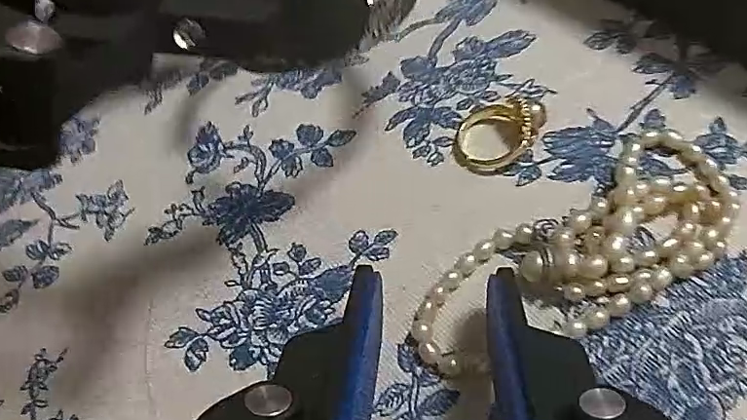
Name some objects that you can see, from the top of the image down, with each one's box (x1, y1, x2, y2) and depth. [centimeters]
gold ring: [452, 96, 545, 174]; 16.7 cm
pearl necklace: [410, 130, 738, 378]; 14.3 cm

